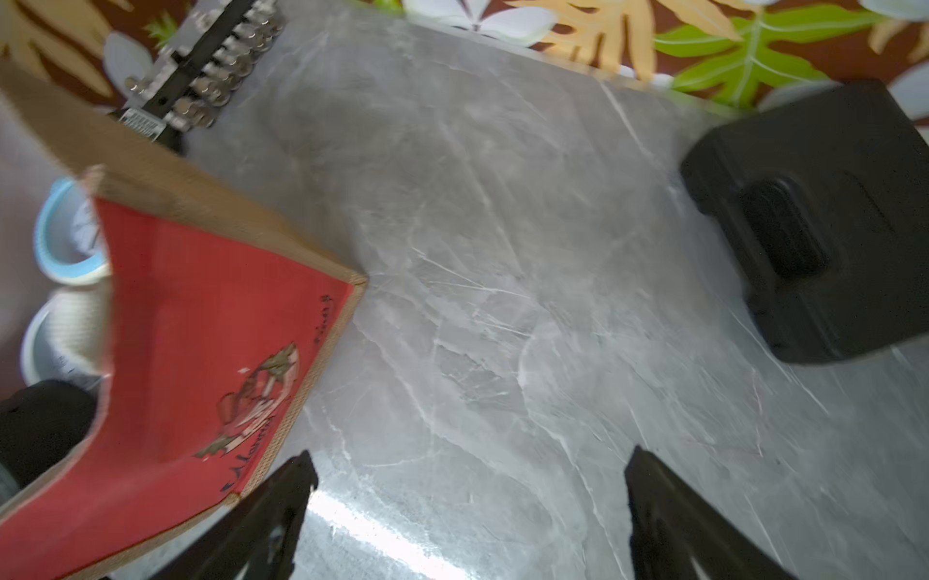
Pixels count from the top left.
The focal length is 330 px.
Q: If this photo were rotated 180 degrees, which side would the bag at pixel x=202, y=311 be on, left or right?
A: Right.
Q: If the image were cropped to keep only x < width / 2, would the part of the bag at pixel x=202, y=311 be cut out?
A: No.
